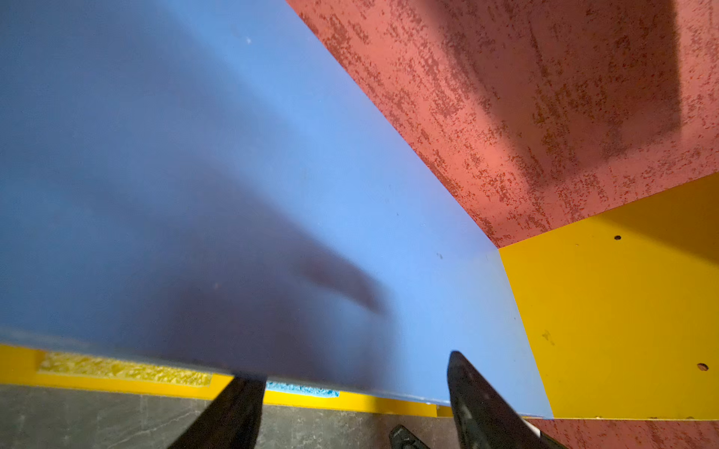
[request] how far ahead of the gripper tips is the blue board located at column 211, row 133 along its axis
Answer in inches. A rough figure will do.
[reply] 1in
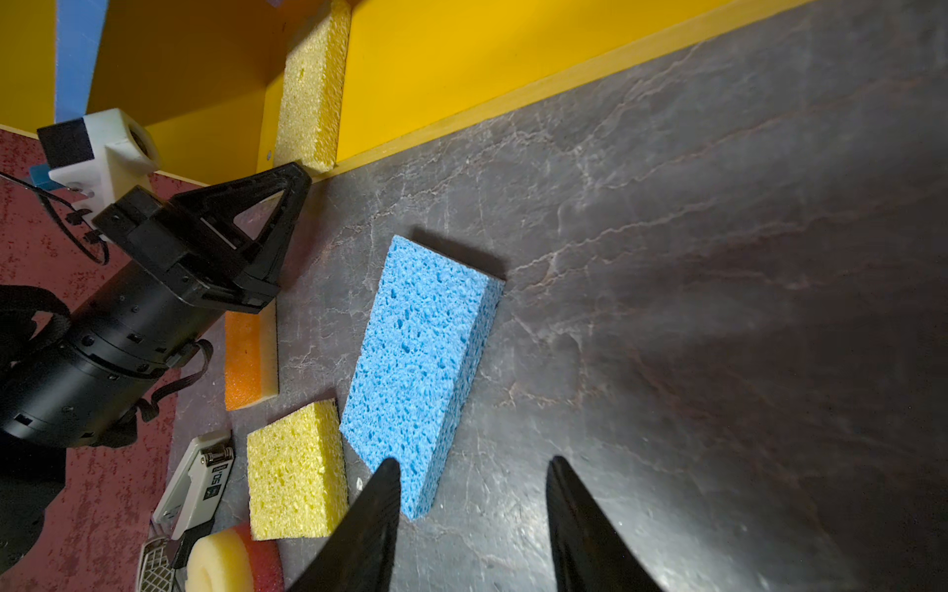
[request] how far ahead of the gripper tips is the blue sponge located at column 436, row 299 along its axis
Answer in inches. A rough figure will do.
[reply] 3in
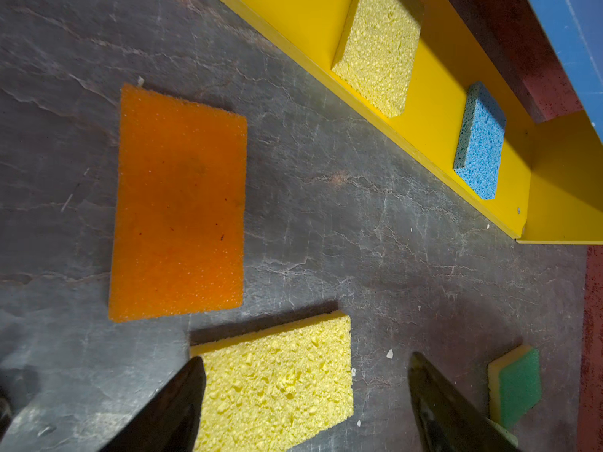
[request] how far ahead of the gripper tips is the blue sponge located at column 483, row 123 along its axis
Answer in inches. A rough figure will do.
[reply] 11in
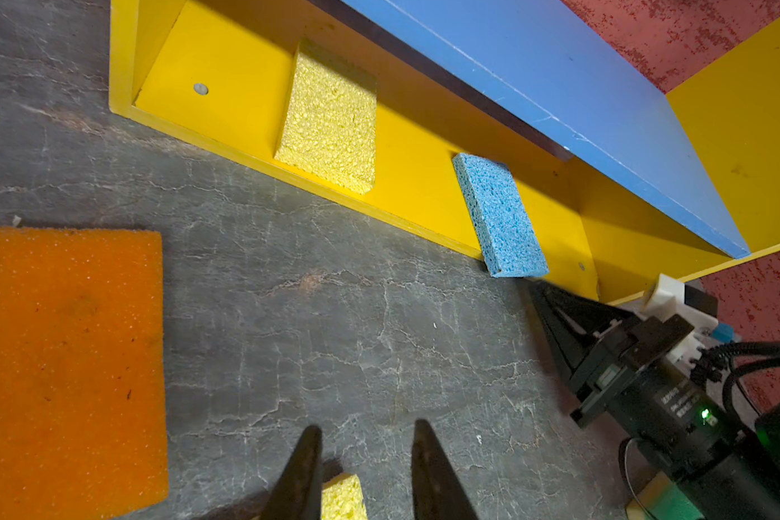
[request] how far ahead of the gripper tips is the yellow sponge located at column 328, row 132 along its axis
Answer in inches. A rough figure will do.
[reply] 9in
